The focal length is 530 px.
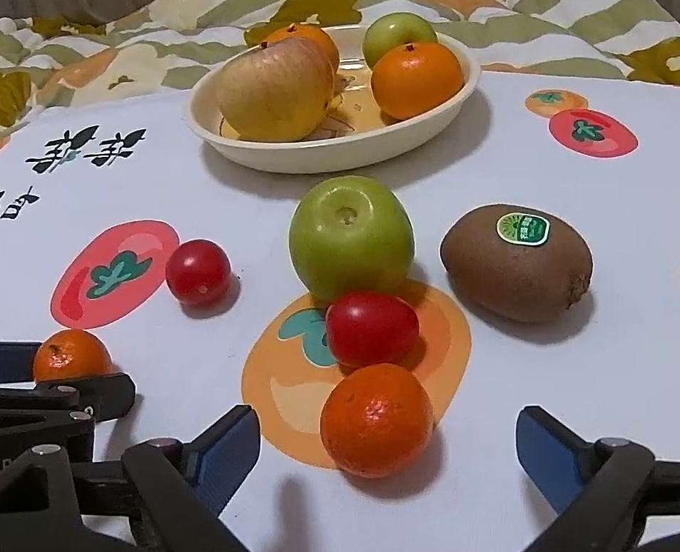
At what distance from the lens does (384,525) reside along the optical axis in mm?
163

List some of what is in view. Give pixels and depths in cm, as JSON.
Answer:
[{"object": "yellow apple", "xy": [275, 88], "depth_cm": 28.8}, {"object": "cream bowl", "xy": [304, 154], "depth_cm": 27.5}, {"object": "kiwi", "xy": [516, 262], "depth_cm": 19.3}, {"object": "green apple", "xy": [350, 235], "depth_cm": 20.6}]

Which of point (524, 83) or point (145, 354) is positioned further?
point (524, 83)

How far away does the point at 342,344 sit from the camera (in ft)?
0.657

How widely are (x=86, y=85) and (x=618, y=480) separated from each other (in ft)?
3.910

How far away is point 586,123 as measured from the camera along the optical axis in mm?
318

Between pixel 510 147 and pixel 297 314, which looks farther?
pixel 510 147

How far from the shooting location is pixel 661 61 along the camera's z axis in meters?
0.721

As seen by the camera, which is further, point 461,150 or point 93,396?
point 461,150

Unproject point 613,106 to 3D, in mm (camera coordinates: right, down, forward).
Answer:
(194, -124, 332)

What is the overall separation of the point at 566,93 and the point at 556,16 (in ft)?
2.448

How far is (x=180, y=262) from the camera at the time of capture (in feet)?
0.782

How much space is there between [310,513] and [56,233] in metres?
0.257

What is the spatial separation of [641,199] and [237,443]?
0.248 meters

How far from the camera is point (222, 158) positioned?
344mm

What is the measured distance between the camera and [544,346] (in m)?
0.203

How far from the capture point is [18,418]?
12.9 cm

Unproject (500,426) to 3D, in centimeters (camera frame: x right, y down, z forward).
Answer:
(5.8, 5.5, 18.2)
